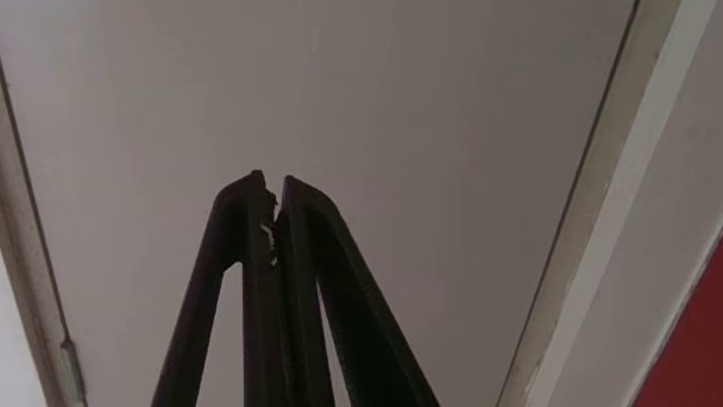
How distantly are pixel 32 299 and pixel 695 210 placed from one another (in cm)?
91.3

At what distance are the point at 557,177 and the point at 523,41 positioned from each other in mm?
221

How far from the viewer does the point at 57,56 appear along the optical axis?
0.851 meters

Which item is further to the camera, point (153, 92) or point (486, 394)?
point (486, 394)

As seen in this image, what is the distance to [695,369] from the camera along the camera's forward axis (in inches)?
46.78

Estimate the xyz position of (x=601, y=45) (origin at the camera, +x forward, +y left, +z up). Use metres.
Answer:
(0.949, -0.262, 0.177)

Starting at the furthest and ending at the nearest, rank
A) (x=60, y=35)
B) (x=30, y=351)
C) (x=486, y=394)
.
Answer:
1. (x=486, y=394)
2. (x=30, y=351)
3. (x=60, y=35)

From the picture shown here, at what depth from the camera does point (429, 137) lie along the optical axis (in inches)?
39.23

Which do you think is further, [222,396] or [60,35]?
[222,396]

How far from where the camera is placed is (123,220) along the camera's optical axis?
1.020 metres

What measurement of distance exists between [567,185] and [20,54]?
28.13 inches

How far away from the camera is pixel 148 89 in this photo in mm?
895

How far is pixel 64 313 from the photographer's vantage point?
112.8 centimetres

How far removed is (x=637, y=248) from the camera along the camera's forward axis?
3.692 ft

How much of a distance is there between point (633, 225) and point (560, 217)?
8.9 cm

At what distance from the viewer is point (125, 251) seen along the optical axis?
105.7cm

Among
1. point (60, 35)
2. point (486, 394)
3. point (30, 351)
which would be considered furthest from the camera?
point (486, 394)

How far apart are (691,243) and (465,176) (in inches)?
12.66

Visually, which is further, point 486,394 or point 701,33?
point 486,394

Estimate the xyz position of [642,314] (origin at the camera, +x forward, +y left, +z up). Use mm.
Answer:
(1223, -401, -165)

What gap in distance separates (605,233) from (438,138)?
0.291 metres

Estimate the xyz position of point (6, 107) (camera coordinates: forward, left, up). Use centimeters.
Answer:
(88.6, 43.1, 11.9)

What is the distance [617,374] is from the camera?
1323 mm
